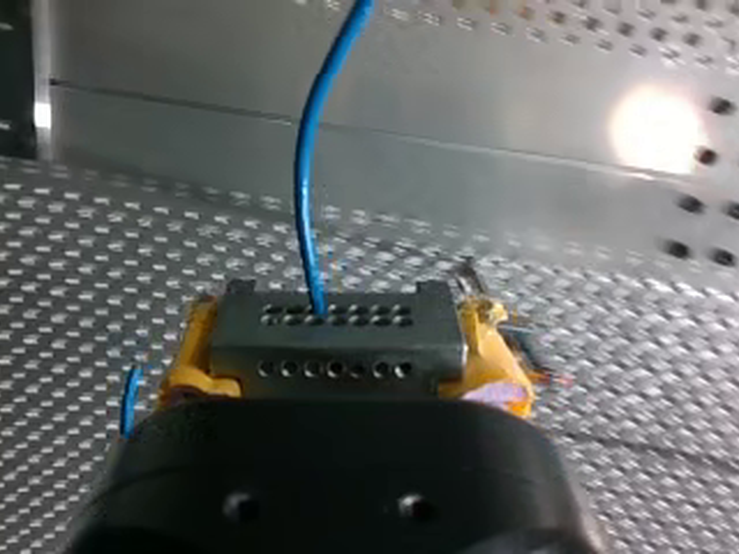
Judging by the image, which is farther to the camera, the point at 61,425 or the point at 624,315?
the point at 61,425

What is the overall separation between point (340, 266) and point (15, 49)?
24.4 centimetres

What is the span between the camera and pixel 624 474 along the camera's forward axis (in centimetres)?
51.6

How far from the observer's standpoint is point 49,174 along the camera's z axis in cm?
44.9

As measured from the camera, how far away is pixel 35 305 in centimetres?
48.0

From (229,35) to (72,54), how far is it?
0.100m

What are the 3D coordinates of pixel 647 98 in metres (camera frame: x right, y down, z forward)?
(0.168, -0.108, 0.430)

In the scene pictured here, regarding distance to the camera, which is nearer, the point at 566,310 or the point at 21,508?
the point at 566,310

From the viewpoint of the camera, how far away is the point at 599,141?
17.29 inches

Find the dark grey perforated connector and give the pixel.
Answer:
(333, 347)

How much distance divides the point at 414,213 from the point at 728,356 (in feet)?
0.776

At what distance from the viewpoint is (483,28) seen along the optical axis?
0.418 metres

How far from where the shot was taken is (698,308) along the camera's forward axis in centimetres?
47.4

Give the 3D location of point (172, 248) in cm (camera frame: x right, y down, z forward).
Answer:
(-13.4, -2.0, 46.4)

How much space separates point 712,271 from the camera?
466 millimetres

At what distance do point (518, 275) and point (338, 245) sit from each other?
0.122m

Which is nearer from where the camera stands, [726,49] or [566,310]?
[726,49]

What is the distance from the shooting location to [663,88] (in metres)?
0.429
